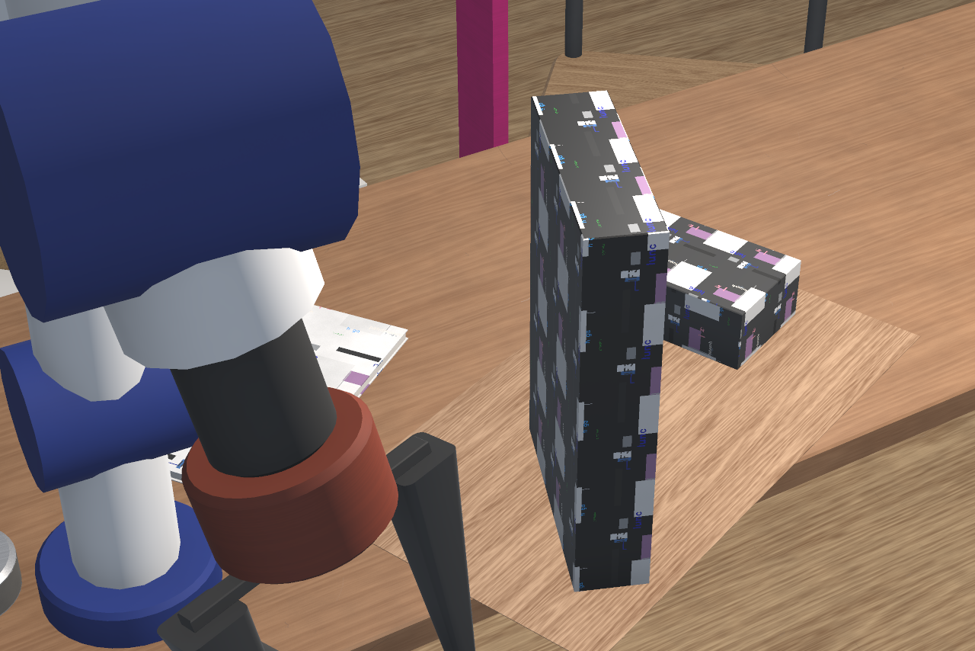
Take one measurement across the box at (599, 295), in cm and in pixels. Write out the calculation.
True size ≈ 36.2 cm
Edges: (598, 588), (600, 91)
Size in pixels = √((600 - 598)² + (588 - 91)²) = 497 px
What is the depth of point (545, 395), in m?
1.362
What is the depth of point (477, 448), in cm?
145.3
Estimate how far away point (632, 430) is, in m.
1.235
